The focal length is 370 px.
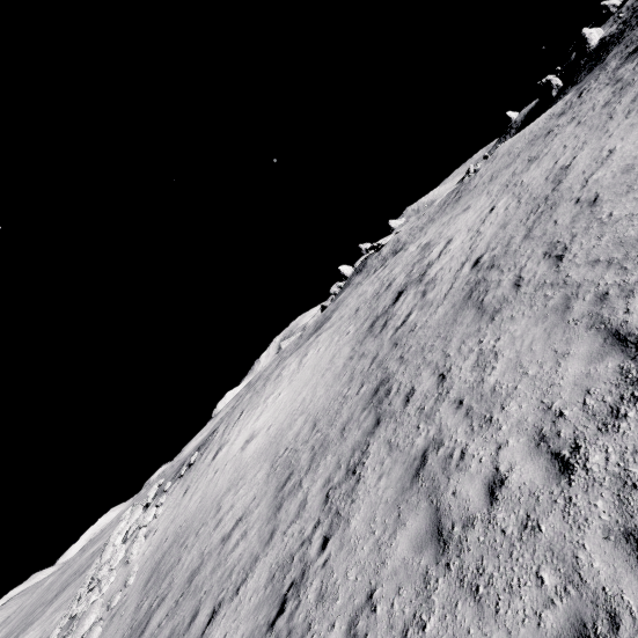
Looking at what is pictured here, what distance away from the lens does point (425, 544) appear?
597cm

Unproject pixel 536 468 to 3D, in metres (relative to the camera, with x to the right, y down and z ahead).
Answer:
(3.12, 2.12, 5.37)

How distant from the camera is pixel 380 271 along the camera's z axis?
102 feet

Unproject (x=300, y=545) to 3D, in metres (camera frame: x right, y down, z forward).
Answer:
(-0.42, 5.23, 8.77)

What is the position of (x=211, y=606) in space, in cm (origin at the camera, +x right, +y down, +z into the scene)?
(-277, 741, 988)

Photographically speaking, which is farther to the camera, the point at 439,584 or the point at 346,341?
the point at 346,341

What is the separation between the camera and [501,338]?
8.42 metres

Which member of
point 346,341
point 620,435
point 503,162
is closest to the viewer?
point 620,435

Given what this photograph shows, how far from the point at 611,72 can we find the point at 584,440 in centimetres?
2647

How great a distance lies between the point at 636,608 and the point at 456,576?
2122 mm

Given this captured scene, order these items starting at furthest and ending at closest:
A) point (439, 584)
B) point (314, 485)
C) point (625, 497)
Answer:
1. point (314, 485)
2. point (439, 584)
3. point (625, 497)

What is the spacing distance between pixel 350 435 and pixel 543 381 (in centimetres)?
578

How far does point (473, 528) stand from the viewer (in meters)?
5.49

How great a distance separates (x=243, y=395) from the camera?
129ft

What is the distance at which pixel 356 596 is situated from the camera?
6.34 m

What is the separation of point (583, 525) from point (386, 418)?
18.6 ft

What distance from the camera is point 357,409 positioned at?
11814mm

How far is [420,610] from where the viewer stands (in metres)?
5.23

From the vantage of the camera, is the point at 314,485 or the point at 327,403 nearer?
the point at 314,485

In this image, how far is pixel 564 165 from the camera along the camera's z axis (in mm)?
13650

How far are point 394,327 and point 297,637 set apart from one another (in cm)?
1039

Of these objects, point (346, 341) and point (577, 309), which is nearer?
point (577, 309)

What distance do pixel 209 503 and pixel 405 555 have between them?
38.3 ft
